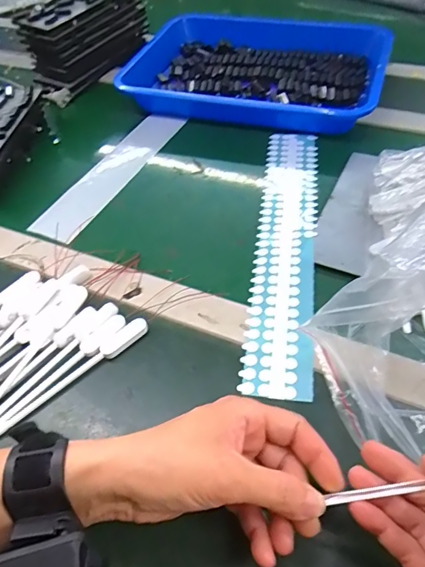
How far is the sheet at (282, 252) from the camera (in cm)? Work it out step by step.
Endpoints: (297, 134), (274, 399)
Actual size ≈ 28.4 cm
Size in the image = √((297 − 274)² + (399 − 134)²) = 266 px
Focal length ≈ 440 px
Distance = focal length × actual size / size in the image = 440 × 28.4 / 266 = 47.0 cm
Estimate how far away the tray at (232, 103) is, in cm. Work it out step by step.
Endpoints: (123, 67), (382, 83)
Actual size ≈ 39.8 cm
Size in the image = √((382 − 123)² + (83 − 67)²) = 259 px
Distance = focal length × actual size / size in the image = 440 × 39.8 / 259 = 67.6 cm
